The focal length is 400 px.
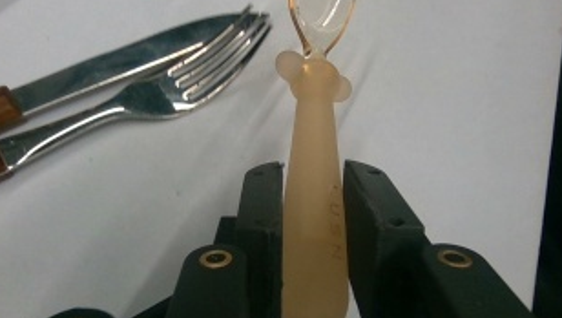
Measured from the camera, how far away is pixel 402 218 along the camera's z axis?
0.232 feet

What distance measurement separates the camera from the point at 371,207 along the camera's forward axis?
0.074 m

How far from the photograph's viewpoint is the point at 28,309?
0.366 ft

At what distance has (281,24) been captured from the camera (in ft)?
0.613

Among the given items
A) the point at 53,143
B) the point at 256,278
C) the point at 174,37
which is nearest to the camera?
the point at 256,278

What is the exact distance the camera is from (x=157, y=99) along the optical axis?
15.2cm

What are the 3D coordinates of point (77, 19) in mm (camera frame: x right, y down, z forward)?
(-87, -60, 169)

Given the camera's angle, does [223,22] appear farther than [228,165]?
Yes

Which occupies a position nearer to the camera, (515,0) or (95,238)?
(95,238)

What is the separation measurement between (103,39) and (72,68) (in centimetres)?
2.0

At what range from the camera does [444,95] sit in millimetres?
180

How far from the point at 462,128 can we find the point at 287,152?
0.261 feet

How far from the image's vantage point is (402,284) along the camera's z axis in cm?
6.9

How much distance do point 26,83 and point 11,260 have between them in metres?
0.069

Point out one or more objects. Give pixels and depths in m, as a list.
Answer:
- wood-handled knife (115, 55): 0.160 m
- spoon (312, 116): 0.096 m

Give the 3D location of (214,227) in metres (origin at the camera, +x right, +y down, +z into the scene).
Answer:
(-0.022, 0.023, 0.133)

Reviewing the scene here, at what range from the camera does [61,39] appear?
0.162 meters

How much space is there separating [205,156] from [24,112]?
0.212 ft
